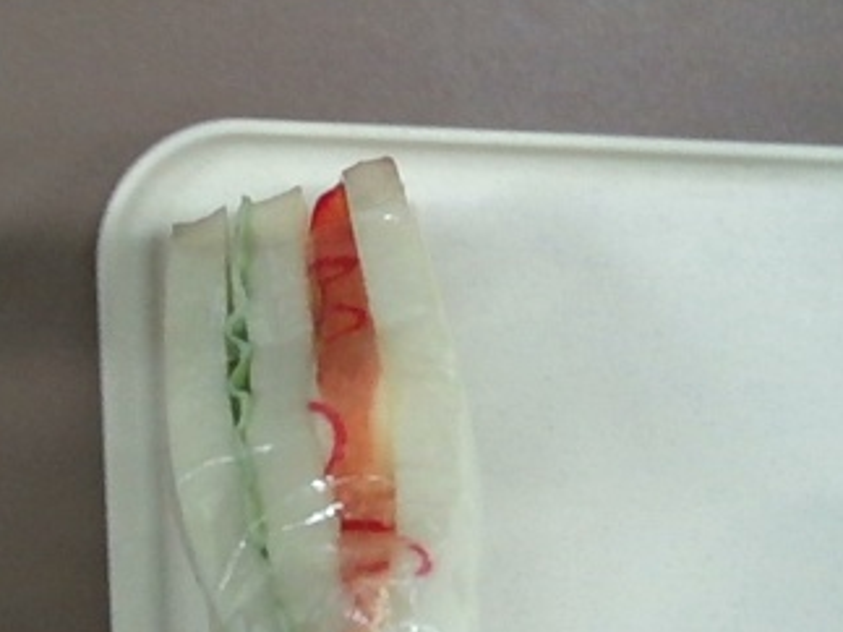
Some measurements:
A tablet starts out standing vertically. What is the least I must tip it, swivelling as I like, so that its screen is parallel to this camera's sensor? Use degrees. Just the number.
80
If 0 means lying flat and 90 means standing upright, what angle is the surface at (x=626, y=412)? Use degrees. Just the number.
1
